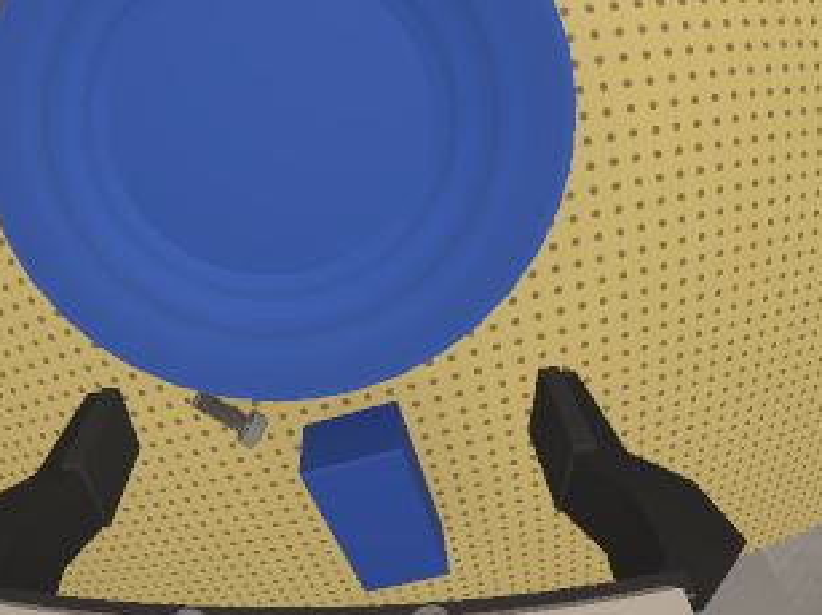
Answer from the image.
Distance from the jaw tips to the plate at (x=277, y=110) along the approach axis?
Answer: 2.4 in
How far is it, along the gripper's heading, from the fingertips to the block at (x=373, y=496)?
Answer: 1.3 in
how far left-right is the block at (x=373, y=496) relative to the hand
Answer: Right by 0.5 in
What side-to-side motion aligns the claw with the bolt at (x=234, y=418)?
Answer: Left by 1.4 in
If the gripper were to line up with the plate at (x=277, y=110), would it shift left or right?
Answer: Left
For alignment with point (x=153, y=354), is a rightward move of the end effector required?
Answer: No
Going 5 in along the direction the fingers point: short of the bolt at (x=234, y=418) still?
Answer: No
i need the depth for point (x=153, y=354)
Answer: 6.9 in
